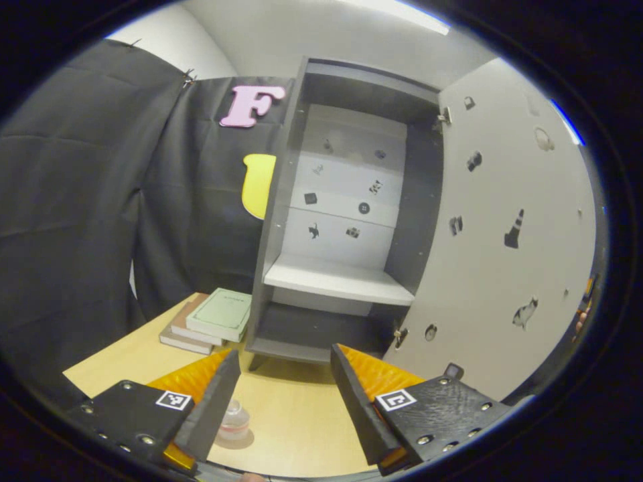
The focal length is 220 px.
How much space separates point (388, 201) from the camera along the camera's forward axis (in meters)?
0.693

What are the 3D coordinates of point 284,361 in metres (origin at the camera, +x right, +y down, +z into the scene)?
(-0.101, 0.440, 0.576)

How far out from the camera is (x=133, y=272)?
2.404ft

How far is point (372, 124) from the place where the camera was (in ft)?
2.162

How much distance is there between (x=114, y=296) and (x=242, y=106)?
120.6 cm

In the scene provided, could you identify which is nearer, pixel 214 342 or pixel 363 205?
pixel 214 342

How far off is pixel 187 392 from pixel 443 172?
0.562m

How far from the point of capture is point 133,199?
66.3cm

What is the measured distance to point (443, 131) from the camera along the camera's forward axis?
394mm

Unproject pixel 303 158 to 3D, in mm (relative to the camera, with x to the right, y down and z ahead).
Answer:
(-51, -313, 668)

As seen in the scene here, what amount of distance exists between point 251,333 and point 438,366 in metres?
0.408

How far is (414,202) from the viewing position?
0.576 meters

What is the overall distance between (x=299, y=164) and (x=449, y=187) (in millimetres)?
475

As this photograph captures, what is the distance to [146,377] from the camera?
0.979ft

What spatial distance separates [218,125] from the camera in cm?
79.5

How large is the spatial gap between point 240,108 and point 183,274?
0.970 metres

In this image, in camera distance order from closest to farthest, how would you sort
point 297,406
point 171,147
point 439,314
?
point 439,314, point 297,406, point 171,147

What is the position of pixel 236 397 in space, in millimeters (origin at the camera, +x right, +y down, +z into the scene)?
(-193, 455, 369)

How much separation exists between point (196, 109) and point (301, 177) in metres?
0.769

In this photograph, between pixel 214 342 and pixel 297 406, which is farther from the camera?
pixel 214 342

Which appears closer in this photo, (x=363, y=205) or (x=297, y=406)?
(x=297, y=406)

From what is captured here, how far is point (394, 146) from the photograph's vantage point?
67.1 centimetres

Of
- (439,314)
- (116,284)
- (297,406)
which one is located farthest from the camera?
(116,284)
